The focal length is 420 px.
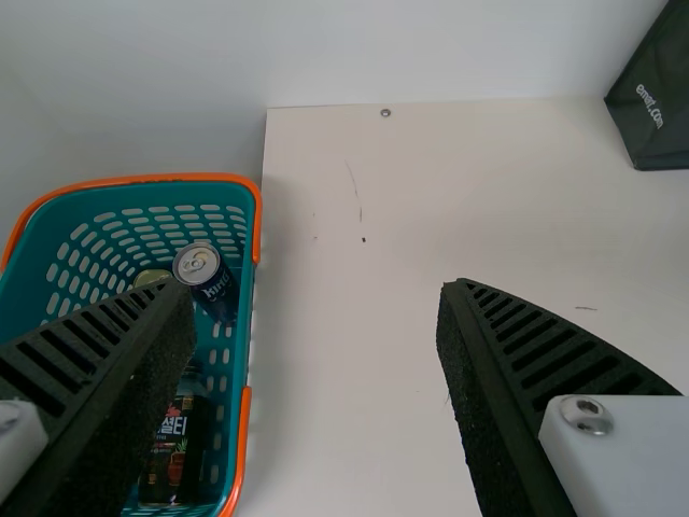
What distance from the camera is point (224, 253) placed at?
61.7cm

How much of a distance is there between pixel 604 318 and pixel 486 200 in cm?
18.7

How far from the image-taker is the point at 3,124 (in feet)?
1.752

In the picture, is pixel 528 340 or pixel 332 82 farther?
pixel 332 82

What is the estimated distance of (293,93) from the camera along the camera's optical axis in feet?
1.916

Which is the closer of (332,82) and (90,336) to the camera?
(90,336)

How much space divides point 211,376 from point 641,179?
625 mm

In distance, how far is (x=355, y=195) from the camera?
1.754 feet

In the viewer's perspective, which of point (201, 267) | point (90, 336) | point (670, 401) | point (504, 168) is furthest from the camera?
point (504, 168)

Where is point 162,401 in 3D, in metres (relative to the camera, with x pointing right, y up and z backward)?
(-0.043, -0.035, -0.099)

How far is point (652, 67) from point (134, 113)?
2.260 feet

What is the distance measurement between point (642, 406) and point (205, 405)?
0.536 m

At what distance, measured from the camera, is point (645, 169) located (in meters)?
0.537

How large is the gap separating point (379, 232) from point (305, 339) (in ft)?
0.514

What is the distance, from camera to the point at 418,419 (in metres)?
0.413

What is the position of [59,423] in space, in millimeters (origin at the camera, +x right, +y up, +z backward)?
(-47, -28, -69)

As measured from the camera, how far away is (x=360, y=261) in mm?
493

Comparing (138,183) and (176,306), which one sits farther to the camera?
(138,183)

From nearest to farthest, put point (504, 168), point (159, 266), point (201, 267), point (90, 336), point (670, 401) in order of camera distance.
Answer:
point (670, 401) → point (90, 336) → point (201, 267) → point (504, 168) → point (159, 266)

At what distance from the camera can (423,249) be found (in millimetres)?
498

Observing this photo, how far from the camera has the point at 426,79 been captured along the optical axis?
571 mm

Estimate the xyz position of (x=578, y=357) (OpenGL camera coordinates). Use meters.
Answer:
(0.047, -0.021, -0.084)

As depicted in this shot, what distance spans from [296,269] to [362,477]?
227mm
